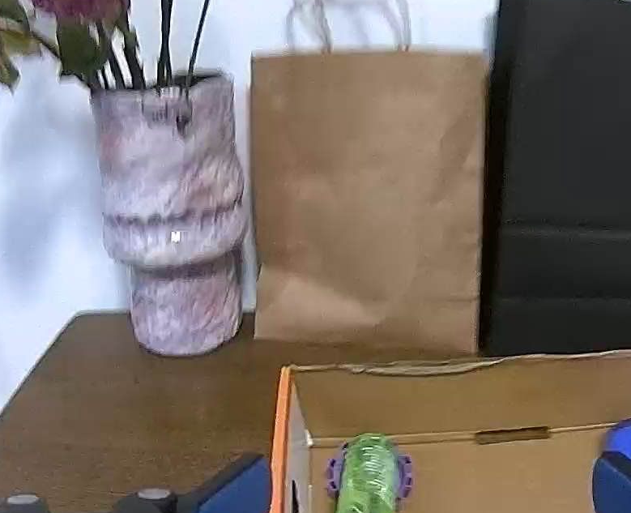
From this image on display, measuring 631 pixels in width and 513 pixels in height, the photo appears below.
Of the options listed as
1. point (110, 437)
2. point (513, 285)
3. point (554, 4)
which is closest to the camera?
point (554, 4)

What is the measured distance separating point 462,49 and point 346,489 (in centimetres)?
39.6

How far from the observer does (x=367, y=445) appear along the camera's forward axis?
35.6 centimetres

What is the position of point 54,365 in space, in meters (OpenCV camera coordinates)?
(-0.254, 0.097, 0.537)

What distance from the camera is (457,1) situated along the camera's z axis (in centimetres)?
50.8

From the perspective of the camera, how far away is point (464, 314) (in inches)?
20.55

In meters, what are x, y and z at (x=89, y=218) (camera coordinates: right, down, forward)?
(-0.246, -0.044, 0.626)

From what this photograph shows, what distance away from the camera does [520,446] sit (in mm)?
402

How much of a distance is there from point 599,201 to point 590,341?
131 millimetres

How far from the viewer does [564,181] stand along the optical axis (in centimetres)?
45.3

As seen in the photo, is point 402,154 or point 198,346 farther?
point 198,346

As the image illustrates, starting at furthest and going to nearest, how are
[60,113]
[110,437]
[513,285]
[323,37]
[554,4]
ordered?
[60,113] → [323,37] → [513,285] → [110,437] → [554,4]

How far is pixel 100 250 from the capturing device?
2.095ft

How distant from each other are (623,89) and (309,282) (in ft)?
1.047

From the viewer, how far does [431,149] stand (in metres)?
0.496

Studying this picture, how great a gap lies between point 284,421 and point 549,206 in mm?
275

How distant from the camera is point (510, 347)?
508mm

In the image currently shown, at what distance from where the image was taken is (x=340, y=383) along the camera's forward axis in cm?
40.0

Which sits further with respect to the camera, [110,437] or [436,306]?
[436,306]

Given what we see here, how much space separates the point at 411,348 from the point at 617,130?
26.1 cm

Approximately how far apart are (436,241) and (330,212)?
0.313 ft

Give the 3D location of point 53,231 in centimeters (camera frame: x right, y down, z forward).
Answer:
(-29.5, -3.3, 63.6)

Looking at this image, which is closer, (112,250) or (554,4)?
(554,4)
